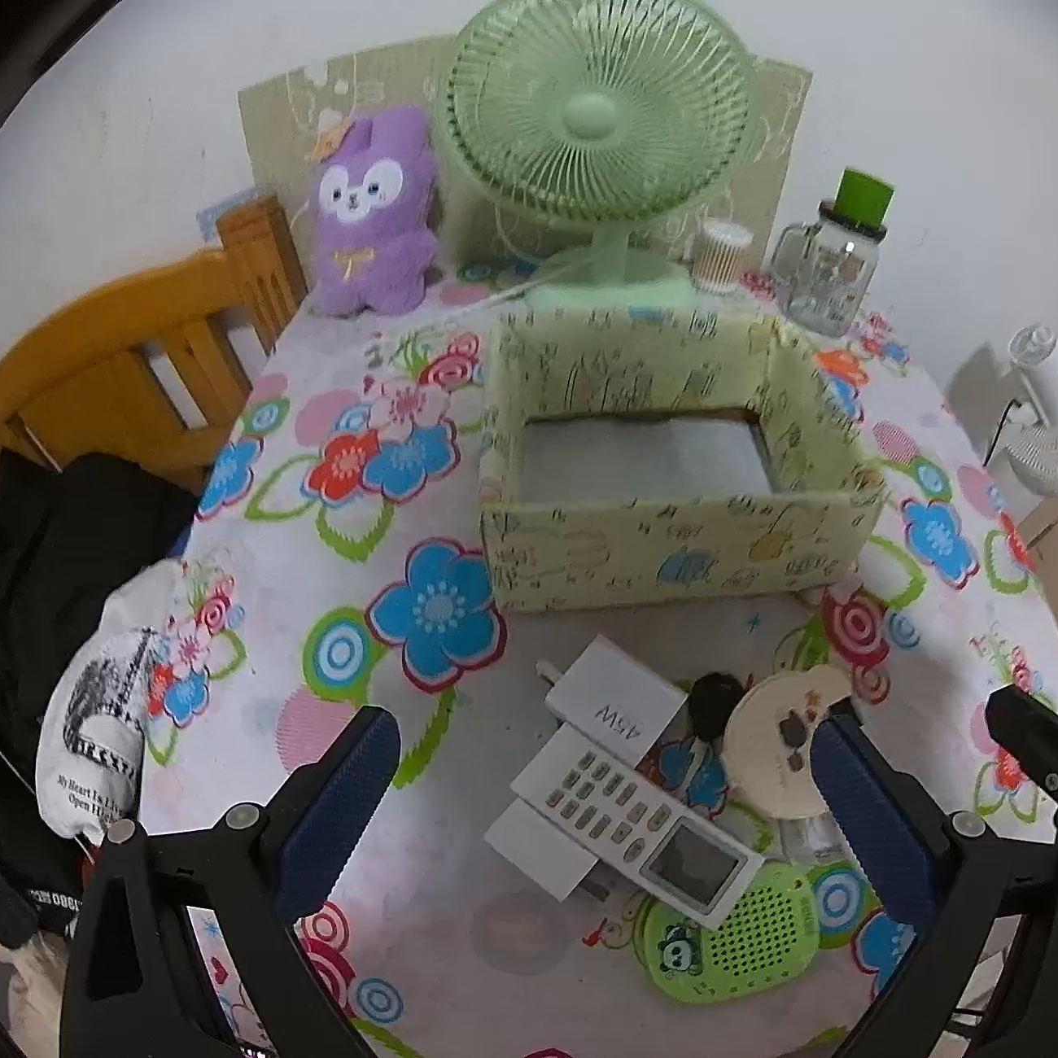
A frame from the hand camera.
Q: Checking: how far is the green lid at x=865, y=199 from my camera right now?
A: Approximately 32.3 cm
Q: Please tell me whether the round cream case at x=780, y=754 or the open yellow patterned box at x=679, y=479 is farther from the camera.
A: The open yellow patterned box
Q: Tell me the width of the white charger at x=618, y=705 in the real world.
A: Approximately 5.6 cm
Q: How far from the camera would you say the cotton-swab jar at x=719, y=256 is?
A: Approximately 44.1 cm
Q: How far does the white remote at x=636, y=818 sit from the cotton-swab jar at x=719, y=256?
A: Approximately 51.1 cm
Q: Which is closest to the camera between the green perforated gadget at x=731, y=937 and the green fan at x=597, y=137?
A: The green perforated gadget
